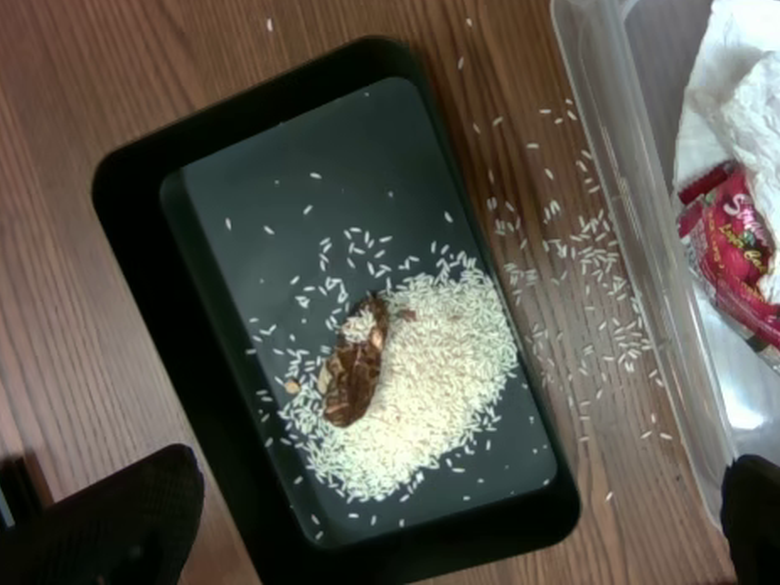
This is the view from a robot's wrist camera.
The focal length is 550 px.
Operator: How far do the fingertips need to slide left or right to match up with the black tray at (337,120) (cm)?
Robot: Left by 6.9 cm
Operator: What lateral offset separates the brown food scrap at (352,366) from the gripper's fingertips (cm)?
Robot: Left by 6.0 cm
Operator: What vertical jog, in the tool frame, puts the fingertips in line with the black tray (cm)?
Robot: Up by 2.1 cm
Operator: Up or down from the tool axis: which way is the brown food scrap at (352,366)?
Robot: Down
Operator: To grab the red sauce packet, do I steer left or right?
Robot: Right
